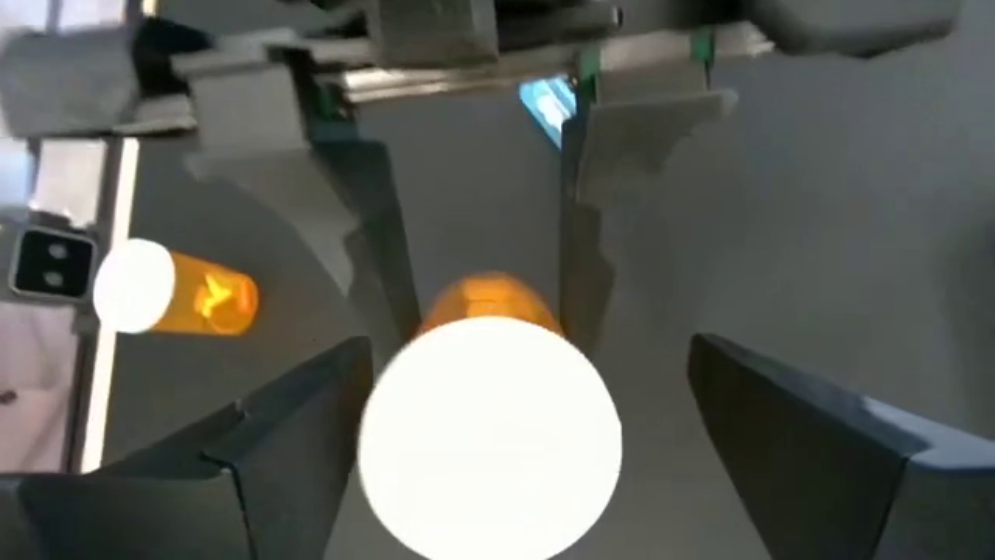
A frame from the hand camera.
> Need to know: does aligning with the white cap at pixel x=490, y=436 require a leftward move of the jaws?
Yes
